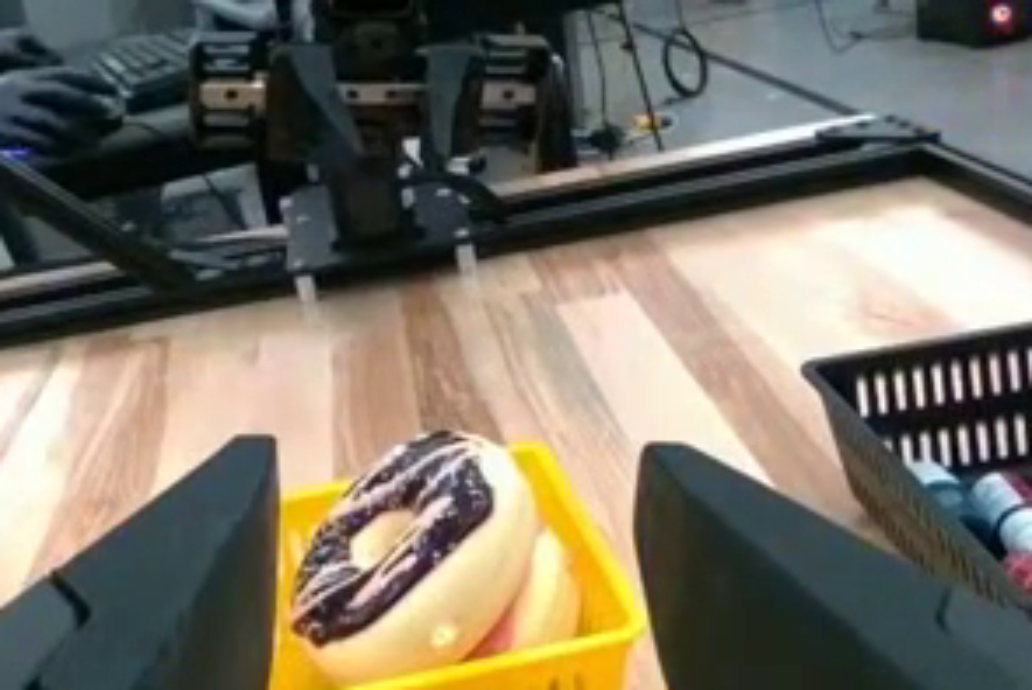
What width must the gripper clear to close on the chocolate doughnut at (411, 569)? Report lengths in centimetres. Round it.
about 8 centimetres
